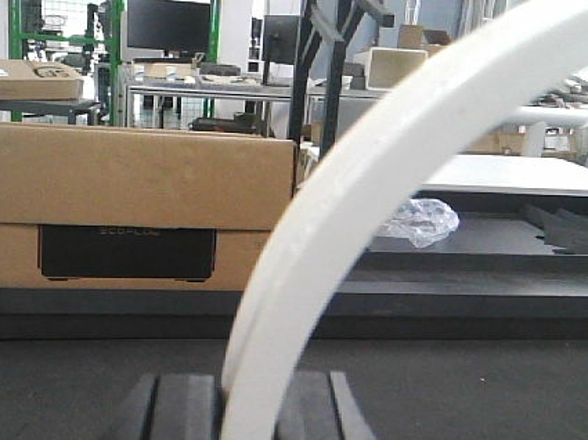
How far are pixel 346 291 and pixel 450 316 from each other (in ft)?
0.532

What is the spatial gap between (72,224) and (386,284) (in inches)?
21.97

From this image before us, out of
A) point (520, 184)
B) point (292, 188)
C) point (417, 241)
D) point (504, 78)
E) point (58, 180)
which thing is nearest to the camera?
point (504, 78)

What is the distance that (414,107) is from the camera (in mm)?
80

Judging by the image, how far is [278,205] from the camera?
951 millimetres

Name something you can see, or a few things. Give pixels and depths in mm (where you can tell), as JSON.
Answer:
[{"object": "cardboard box", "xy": [118, 206], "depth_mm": 892}, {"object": "white curved band", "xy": [411, 130]}]

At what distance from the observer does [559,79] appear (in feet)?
0.261

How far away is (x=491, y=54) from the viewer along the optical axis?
3.09 inches

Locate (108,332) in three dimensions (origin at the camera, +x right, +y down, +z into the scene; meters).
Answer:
(-0.253, 0.155, 0.920)

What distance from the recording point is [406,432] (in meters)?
0.806

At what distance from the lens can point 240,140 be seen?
3.003 ft

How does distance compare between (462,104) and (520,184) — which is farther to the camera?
(520,184)

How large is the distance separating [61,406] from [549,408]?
23.54 inches

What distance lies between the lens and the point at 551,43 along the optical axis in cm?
7.8

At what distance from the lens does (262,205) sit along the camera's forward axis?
37.12 inches

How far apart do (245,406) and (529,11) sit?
57 millimetres

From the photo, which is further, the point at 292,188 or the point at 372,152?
the point at 292,188

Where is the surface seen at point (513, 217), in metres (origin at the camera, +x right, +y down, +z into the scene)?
(0.626, -0.006, 2.039)
